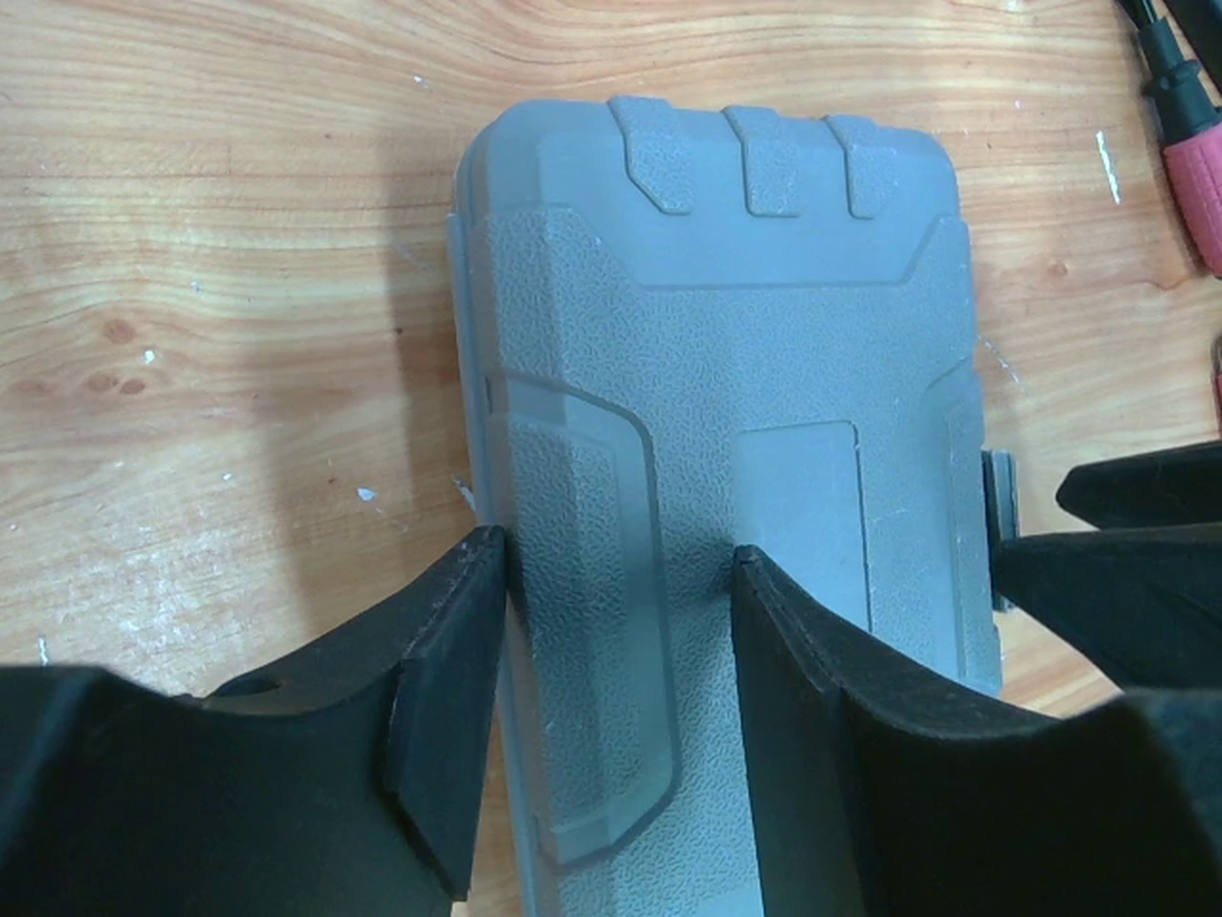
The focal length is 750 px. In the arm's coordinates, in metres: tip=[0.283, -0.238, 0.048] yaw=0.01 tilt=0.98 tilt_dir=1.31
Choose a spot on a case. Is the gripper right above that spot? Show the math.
Case: pixel (762, 344)
Where the gripper would land: (618, 558)
Gap right in the image: about 0.025 m
Gap up in the image: about 0.044 m
Image right, in the arm's axes = (cos(yaw), sin(yaw)) = (cos(0.01), sin(0.01)) = (1.000, 0.010)
Image up, in the arm's axes = (-sin(yaw), cos(yaw)) = (-0.010, 1.000)
Move = gap right * image right + gap up * image up = 0.025 * (1.000, 0.010) + 0.044 * (-0.010, 1.000) = (0.025, 0.044) m
Target = tip + move = (0.283, -0.238) + (0.025, 0.044) = (0.308, -0.194) m
Length of the move = sqrt(0.025^2 + 0.044^2) = 0.051 m
Lined up (within 0.02 m)? 0.051 >= 0.02, so no
